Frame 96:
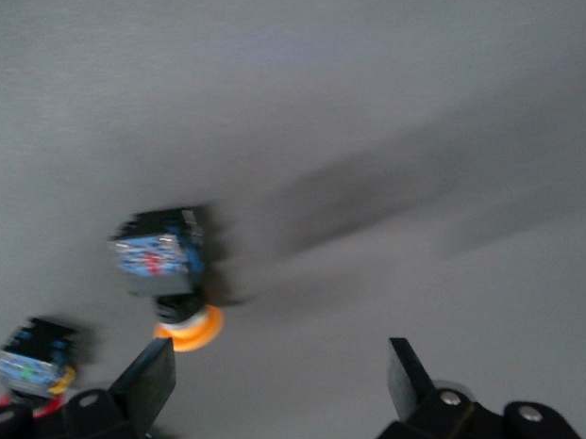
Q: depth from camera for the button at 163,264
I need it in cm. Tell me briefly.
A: About 19 cm.
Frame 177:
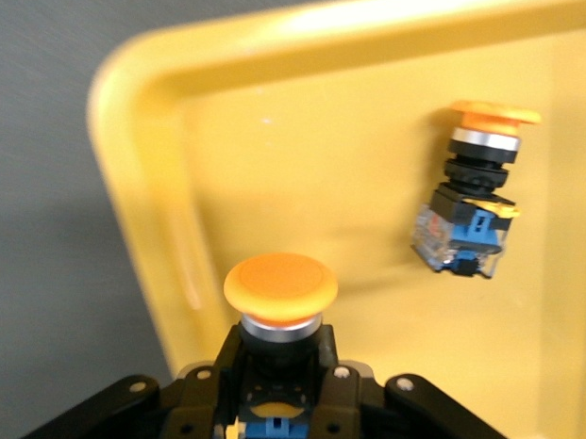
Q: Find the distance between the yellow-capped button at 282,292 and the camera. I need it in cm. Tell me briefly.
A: I'd say 13 cm.
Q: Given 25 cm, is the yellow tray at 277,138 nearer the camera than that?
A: yes
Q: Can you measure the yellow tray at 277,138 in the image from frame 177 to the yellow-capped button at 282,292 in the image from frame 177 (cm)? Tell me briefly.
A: Around 8 cm, point to point.
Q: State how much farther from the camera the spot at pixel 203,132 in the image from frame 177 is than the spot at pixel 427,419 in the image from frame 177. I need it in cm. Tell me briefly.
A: 8 cm more distance.
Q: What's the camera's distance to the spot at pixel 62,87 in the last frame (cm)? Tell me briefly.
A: Somewhere near 17 cm.
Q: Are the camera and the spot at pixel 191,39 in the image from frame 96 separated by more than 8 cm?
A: yes
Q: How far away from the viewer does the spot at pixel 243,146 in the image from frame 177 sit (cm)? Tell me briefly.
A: Around 18 cm.
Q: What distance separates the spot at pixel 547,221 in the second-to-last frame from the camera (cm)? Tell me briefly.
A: It's 20 cm away.
